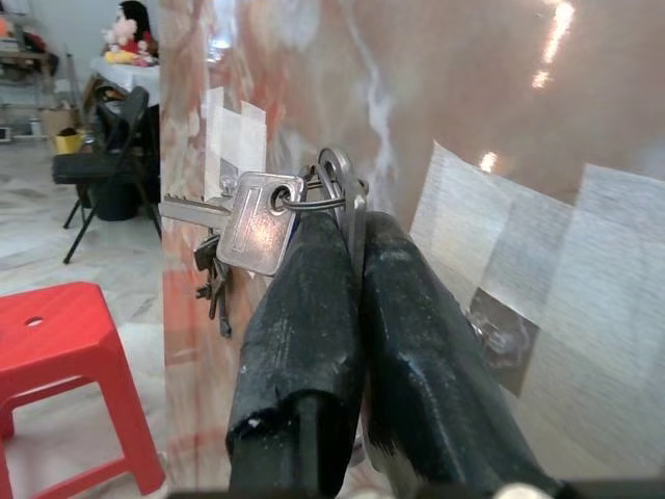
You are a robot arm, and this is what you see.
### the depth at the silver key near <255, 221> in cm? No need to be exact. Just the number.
11

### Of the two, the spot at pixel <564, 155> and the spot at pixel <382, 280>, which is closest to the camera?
spot at pixel <382, 280>

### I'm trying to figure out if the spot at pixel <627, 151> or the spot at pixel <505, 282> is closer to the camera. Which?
spot at pixel <627, 151>

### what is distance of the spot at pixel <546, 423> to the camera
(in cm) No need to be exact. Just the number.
11

